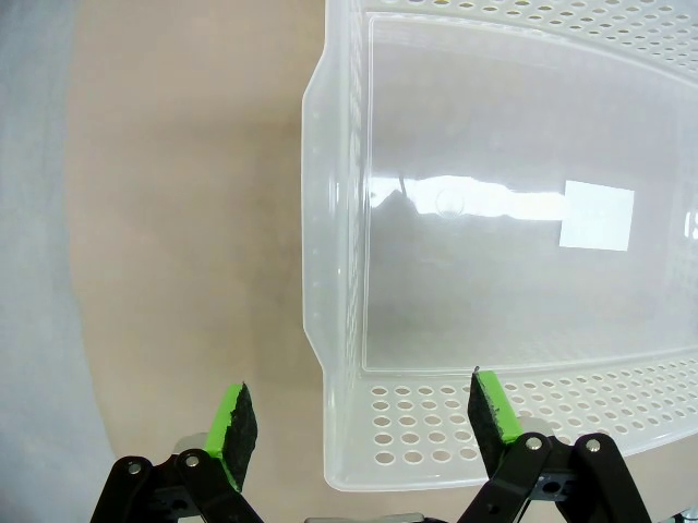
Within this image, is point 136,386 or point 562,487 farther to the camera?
point 136,386

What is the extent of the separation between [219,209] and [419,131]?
104 mm

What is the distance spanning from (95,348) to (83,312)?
2.2 cm

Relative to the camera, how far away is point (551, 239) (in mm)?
200

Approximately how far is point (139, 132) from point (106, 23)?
70mm

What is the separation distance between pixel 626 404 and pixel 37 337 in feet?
1.174

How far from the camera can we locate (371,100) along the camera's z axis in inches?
6.95

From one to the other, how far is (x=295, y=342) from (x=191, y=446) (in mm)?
107

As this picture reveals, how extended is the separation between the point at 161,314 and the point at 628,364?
29.9 centimetres

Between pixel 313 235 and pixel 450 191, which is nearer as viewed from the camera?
pixel 313 235

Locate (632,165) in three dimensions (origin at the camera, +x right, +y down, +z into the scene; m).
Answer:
(0.183, -0.066, 0.195)

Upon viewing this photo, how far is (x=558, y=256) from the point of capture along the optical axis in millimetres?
202

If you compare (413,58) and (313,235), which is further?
(413,58)

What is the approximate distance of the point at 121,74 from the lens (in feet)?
0.535

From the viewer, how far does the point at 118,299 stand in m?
0.188

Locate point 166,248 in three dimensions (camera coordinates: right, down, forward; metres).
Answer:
(-0.087, -0.011, 0.185)

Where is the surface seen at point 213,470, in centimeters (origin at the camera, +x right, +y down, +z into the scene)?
(-3.1, 4.9, 8.4)

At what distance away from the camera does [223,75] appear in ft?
0.555

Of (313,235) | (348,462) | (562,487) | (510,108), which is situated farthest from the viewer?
(510,108)

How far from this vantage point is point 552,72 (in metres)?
0.180

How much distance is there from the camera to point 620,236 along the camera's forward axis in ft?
0.669

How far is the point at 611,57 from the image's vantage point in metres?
0.179

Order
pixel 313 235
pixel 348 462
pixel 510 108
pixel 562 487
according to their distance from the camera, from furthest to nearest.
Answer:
pixel 510 108 > pixel 348 462 > pixel 313 235 > pixel 562 487
